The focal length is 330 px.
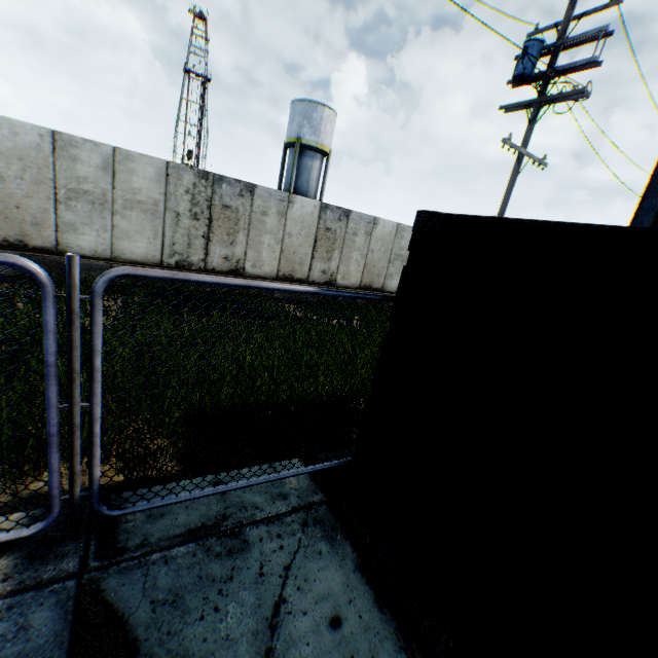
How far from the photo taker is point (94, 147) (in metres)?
8.21

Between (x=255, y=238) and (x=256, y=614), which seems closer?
(x=256, y=614)

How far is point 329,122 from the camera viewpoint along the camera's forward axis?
28016 millimetres

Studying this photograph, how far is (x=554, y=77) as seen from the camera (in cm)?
893

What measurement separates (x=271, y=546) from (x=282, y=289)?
7.28 ft

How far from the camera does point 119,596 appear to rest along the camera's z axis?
7.46 feet

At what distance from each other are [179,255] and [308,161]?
2256 centimetres

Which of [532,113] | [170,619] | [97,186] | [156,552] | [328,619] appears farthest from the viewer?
[532,113]

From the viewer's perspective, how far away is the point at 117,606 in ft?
7.29

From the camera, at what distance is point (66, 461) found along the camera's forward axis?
3.39 m

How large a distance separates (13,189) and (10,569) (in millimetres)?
9064

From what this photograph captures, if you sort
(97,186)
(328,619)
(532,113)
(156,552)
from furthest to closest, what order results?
1. (532,113)
2. (97,186)
3. (156,552)
4. (328,619)

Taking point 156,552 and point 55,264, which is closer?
point 156,552

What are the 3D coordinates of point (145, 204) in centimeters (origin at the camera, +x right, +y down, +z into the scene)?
(-509, -347, 913)

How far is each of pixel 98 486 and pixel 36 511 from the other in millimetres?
749

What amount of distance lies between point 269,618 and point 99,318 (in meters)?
2.39

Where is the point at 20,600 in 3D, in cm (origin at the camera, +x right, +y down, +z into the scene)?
(-201, 177, 214)

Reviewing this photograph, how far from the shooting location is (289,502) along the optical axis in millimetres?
3346

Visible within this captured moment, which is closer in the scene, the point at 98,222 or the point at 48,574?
the point at 48,574

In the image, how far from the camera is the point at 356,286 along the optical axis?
44.7 ft

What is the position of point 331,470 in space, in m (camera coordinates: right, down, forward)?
(0.03, 1.69, 3.92)

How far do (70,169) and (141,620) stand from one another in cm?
984

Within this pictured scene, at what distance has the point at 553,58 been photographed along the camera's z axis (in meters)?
8.79
